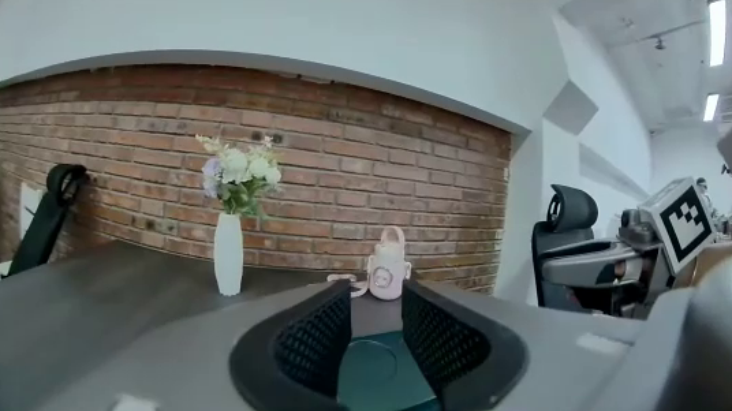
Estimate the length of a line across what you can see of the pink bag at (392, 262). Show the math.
Actual size ≈ 11.4 cm
Edge pixels: (368, 262), (409, 262)
Size in the image = 409 - 368 = 41 px
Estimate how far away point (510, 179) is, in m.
0.943
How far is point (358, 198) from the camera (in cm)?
72.7
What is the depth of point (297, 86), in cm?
65.7
